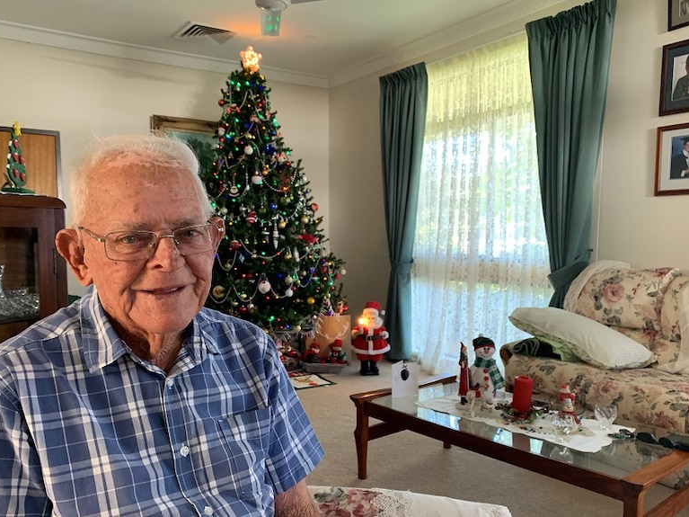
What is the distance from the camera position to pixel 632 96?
3.16 m

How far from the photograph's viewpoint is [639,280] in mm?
2915

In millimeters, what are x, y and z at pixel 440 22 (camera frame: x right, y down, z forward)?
(719, -1763, 4032)

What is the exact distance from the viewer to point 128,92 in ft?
14.6

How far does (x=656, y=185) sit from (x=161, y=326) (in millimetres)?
3021

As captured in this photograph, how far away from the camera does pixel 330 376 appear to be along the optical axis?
424cm

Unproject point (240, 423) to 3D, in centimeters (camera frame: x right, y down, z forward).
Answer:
(-20, 31, 101)

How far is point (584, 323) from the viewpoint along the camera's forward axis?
2814mm

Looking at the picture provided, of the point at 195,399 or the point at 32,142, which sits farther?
the point at 32,142

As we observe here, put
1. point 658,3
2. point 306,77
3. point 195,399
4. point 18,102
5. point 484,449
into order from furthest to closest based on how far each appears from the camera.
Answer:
point 306,77 > point 18,102 > point 658,3 > point 484,449 > point 195,399

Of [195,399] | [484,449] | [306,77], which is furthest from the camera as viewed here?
[306,77]

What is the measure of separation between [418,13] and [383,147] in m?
1.21

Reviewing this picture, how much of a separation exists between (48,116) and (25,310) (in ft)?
9.48

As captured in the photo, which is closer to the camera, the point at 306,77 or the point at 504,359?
the point at 504,359

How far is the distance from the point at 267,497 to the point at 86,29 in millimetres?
4153

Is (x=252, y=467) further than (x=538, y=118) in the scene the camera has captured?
No

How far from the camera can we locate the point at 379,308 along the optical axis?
176 inches

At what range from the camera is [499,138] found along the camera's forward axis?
12.6 ft

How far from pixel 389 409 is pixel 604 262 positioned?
1697 millimetres

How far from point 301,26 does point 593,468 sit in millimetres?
3533

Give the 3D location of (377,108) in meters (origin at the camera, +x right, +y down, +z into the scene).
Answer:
(0.31, -1.38, 4.95)

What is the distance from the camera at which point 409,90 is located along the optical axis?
4.45 m

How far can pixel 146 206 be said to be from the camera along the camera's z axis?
92 cm
